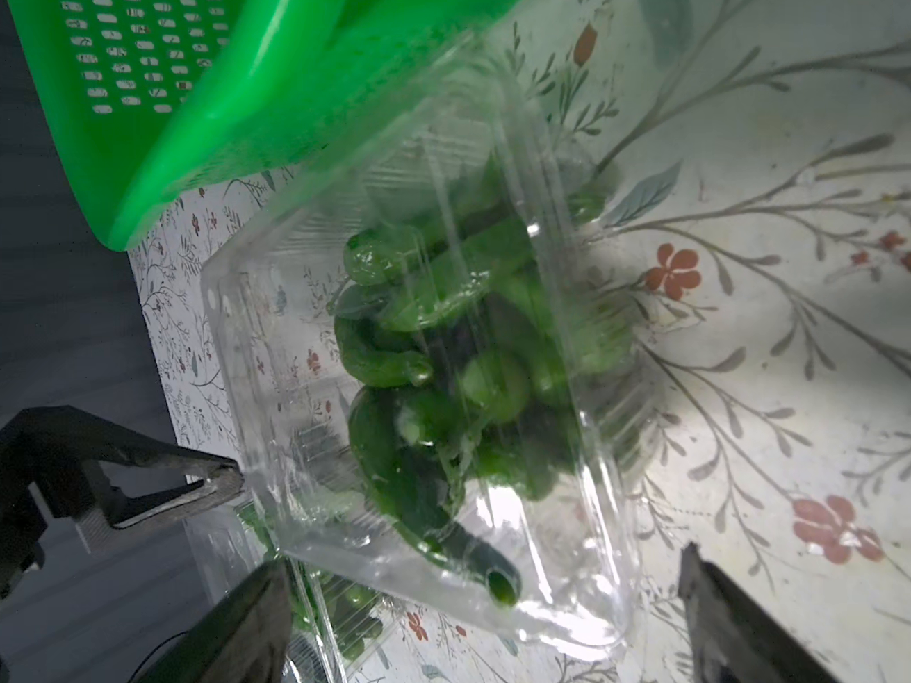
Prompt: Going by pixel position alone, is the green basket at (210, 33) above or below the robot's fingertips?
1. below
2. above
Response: 2

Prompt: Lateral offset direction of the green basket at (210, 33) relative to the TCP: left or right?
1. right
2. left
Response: 2

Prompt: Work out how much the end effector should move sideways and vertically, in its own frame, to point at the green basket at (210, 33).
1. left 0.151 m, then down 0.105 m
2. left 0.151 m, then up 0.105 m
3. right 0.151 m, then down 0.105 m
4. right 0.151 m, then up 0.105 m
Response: 2

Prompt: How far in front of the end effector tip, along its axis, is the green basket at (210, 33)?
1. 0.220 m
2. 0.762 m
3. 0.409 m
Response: 1

